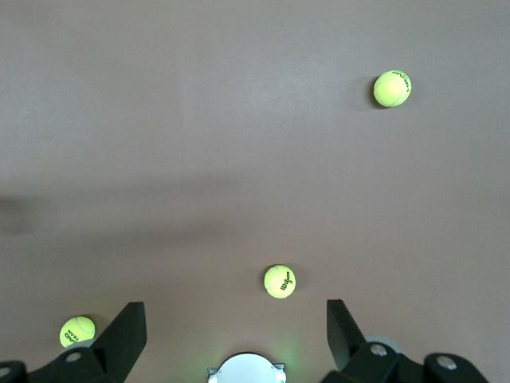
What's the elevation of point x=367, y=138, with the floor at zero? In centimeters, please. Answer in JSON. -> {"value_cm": 0.0}
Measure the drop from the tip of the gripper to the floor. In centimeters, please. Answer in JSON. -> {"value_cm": 49.4}
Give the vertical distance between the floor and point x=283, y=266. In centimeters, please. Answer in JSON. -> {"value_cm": 2.0}
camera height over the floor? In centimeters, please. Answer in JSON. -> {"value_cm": 64.0}
